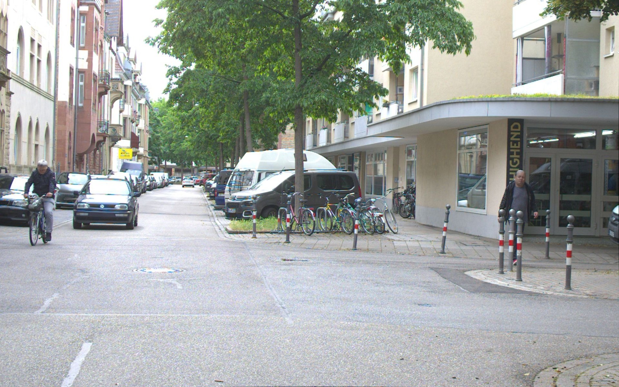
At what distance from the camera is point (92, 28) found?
68.3 meters

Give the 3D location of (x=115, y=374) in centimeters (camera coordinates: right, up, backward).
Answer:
(-141, -135, -813)

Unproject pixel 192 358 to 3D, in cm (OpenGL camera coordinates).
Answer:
(-91, -133, -876)

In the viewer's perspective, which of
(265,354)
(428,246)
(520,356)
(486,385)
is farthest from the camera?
(428,246)

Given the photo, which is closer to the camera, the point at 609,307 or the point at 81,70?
the point at 609,307

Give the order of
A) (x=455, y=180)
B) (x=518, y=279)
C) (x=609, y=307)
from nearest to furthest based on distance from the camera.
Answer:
1. (x=609, y=307)
2. (x=518, y=279)
3. (x=455, y=180)

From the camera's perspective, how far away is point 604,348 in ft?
34.4

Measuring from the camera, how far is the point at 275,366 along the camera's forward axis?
8.42 metres

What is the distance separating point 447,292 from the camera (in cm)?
1462

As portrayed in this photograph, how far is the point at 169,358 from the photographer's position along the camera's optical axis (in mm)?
8786

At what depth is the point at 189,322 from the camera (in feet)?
35.2

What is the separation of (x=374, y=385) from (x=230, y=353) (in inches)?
62.6

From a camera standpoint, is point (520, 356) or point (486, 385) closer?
point (486, 385)

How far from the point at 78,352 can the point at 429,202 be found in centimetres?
2867

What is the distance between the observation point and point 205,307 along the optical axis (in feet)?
39.4

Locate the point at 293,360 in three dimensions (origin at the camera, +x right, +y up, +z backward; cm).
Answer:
(-11, -134, -870)

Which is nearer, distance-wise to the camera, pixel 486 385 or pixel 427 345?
pixel 486 385

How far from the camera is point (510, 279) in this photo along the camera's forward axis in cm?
1654

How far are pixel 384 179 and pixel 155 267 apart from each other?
38823 mm

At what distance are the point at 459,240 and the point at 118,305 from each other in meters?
15.8

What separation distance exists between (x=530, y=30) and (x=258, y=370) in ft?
99.2

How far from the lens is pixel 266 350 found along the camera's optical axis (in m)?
9.24

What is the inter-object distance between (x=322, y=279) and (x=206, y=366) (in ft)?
24.0
